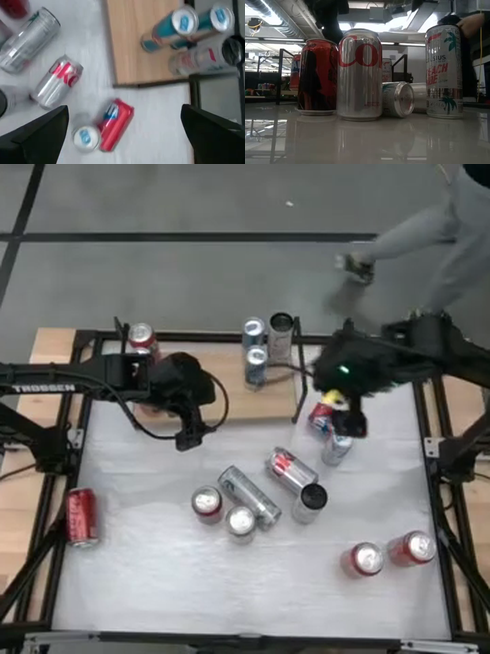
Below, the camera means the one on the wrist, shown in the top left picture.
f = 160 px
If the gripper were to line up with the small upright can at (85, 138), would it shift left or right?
Left

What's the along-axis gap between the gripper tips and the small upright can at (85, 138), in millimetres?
About 136 mm

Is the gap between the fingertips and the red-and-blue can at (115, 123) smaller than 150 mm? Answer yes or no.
No

